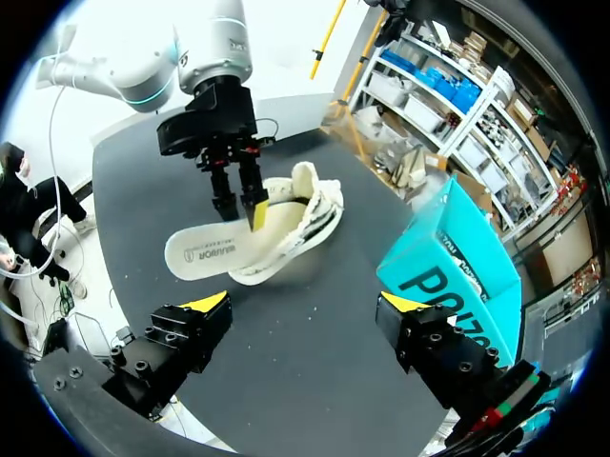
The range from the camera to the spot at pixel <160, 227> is 29.3 centimetres.
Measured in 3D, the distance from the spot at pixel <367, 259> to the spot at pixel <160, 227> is 40.1 centimetres.
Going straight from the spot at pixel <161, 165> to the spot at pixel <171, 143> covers 31.0 centimetres.
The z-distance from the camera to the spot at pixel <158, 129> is 14.2 centimetres.
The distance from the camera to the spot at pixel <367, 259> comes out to 38.8 centimetres.
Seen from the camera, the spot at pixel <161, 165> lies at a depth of 36.2 centimetres.
